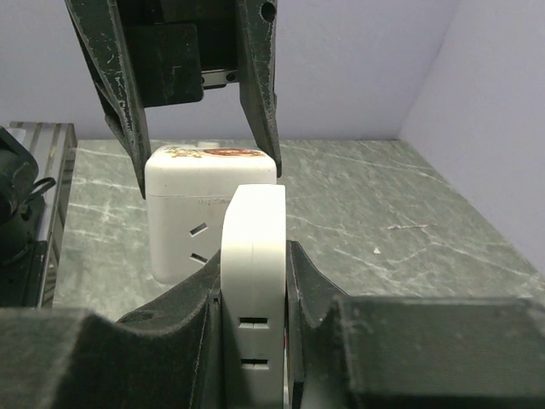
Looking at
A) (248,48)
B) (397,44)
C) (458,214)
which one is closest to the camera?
(248,48)

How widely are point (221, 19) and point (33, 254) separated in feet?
1.274

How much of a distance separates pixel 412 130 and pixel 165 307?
887 mm

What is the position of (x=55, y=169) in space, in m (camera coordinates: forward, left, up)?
(0.578, 0.338, 0.055)

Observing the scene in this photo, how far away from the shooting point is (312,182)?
2.224 feet

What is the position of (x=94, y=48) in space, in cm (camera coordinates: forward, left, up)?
(17.0, 8.1, 7.1)

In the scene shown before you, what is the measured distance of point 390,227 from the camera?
2.023ft

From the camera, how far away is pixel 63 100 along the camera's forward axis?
2.081ft

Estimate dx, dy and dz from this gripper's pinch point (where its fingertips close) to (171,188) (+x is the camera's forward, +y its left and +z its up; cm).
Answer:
(0.6, 3.9, 2.5)

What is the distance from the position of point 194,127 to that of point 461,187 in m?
0.550

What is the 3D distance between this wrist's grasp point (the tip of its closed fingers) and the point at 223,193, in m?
0.030

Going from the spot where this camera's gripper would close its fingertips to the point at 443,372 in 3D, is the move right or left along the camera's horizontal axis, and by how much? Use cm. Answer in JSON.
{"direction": "right", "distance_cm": 1.7}

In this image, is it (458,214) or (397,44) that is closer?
(458,214)

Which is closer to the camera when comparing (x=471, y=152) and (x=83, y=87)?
(x=83, y=87)

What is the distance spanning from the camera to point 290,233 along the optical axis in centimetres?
56.2

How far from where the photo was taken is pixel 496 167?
66.8 centimetres

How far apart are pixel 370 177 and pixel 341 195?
0.100 meters

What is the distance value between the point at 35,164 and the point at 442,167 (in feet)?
2.411

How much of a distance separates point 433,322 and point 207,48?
0.219 m

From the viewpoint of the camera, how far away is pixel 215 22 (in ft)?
0.675

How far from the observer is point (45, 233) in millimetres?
478

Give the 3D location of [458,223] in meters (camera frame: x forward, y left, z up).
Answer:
(0.661, -0.337, -0.035)

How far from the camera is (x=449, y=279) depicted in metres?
0.545

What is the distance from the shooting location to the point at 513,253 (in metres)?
0.622

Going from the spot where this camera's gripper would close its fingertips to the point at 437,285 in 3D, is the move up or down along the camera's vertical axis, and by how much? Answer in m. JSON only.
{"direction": "down", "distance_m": 0.100}

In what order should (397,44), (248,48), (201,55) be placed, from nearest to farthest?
(248,48), (201,55), (397,44)

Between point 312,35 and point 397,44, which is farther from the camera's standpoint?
point 397,44
